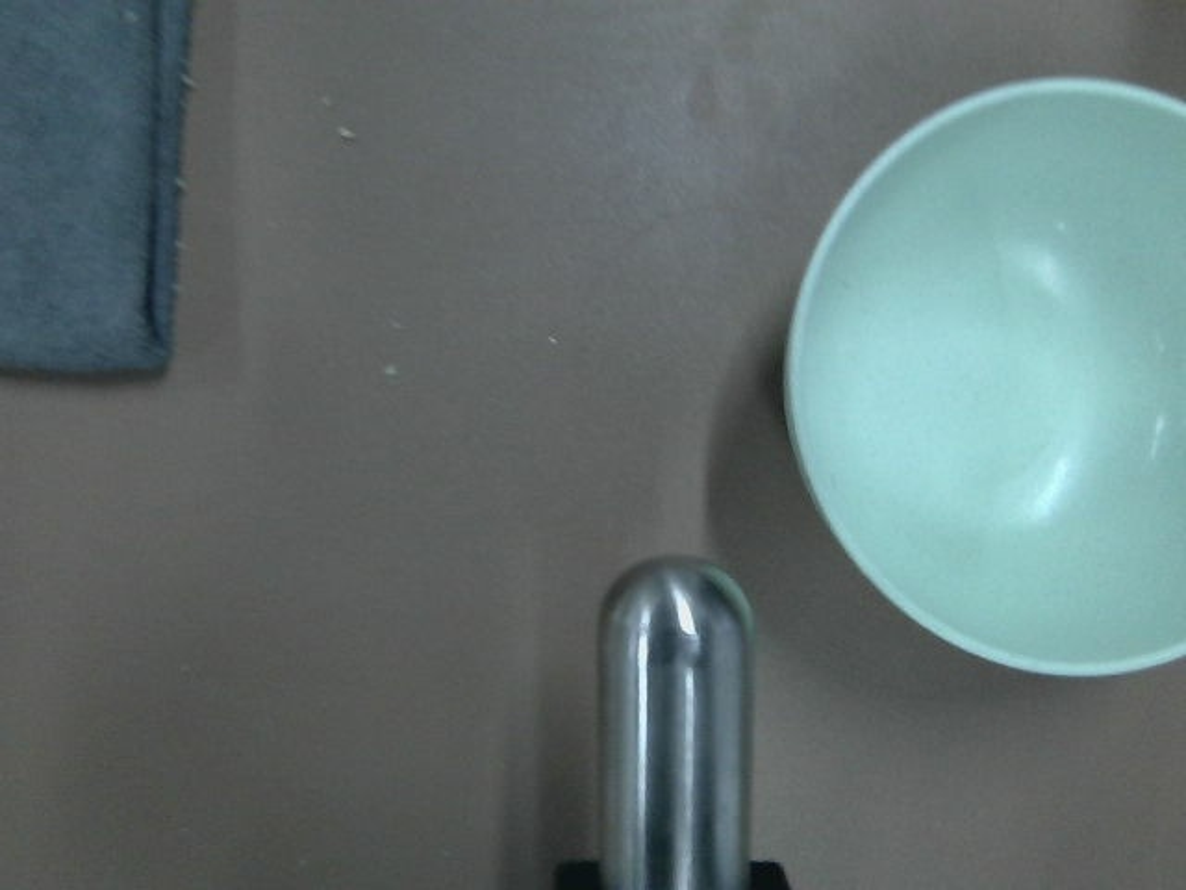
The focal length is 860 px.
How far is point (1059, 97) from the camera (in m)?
0.196
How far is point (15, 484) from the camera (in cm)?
23.8
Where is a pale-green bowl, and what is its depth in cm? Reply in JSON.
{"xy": [986, 353], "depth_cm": 24.2}
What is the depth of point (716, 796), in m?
0.131
